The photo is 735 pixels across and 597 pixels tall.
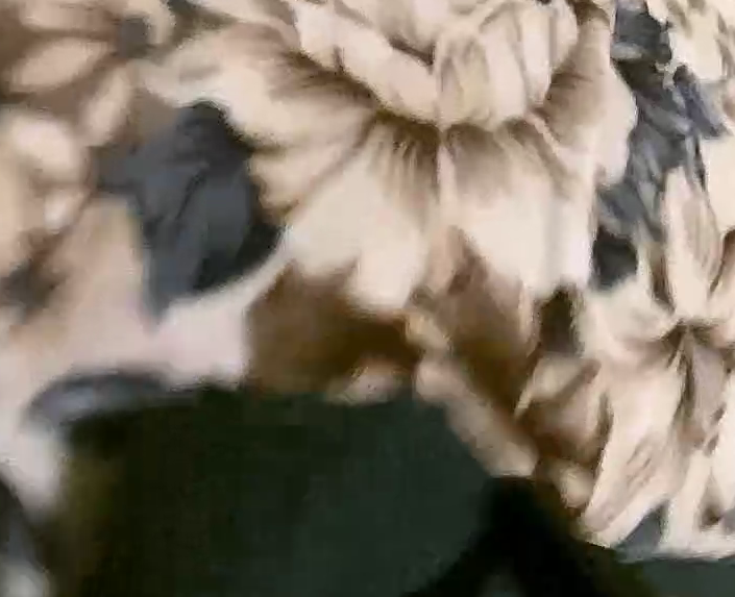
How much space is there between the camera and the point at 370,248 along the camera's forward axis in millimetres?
165

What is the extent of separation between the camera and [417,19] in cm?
18.4

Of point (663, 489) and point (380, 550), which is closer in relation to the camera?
point (380, 550)

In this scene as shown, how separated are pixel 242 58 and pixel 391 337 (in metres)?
0.081

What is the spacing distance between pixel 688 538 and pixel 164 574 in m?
0.225

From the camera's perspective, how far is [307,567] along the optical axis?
11.9 cm

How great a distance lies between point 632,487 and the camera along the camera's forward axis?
217 mm

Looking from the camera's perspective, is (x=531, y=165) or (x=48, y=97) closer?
(x=48, y=97)

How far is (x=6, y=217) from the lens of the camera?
11.8 cm

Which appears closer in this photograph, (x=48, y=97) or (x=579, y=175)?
(x=48, y=97)

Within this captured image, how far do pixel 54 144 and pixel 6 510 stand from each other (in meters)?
0.081

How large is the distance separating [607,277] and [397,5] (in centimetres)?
11.5

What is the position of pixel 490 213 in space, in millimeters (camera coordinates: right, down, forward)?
(37, -25, 189)

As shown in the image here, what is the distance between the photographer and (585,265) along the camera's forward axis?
21.0cm

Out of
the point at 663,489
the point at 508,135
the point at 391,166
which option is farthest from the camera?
the point at 663,489

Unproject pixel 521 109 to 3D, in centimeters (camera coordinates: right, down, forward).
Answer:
(5.2, -6.1, 20.1)

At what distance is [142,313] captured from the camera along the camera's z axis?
13.2cm

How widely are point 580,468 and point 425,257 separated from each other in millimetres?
92

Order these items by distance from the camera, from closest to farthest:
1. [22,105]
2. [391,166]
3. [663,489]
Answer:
[22,105] → [391,166] → [663,489]

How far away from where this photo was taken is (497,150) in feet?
0.633

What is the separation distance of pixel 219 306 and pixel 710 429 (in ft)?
0.729

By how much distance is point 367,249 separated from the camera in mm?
164

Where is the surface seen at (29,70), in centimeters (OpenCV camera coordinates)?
(-7.4, -5.2, 12.3)
